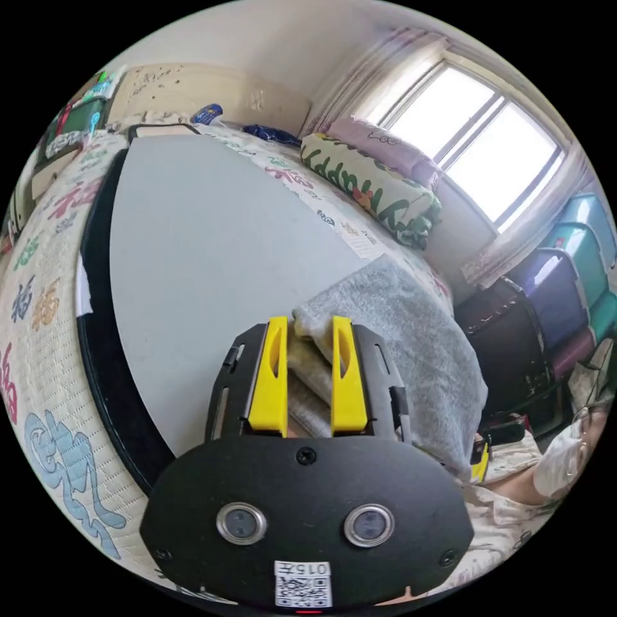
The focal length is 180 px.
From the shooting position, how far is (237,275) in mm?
282

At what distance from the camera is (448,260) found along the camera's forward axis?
141.5 cm

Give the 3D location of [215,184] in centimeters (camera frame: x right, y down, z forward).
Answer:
(-29.2, -39.3, 41.2)

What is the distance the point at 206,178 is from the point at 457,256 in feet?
6.456

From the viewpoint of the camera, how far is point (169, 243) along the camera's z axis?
244 mm

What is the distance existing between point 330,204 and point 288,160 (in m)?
0.730

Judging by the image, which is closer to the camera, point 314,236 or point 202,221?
point 202,221

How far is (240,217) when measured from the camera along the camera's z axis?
0.371 m

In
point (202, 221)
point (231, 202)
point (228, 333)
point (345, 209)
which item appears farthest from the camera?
point (345, 209)

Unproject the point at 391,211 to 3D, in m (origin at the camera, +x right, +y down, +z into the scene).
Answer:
(0.506, -0.663, 0.979)

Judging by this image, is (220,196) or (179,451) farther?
(220,196)

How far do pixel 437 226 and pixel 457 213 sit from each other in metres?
0.257

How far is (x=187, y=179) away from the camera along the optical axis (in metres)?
0.365

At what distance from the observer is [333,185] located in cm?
118.5

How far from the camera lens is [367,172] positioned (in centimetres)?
97.9

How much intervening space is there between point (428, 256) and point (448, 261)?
0.694ft

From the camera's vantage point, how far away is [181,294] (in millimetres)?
217

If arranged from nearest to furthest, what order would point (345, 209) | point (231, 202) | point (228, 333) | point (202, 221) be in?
point (228, 333)
point (202, 221)
point (231, 202)
point (345, 209)

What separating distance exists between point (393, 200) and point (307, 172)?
0.632m

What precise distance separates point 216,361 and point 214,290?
4.31 inches

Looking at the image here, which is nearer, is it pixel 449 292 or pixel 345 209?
pixel 345 209

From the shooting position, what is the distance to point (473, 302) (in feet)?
4.023

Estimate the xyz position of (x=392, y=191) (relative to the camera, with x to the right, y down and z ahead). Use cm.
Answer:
(51.1, -79.2, 93.0)
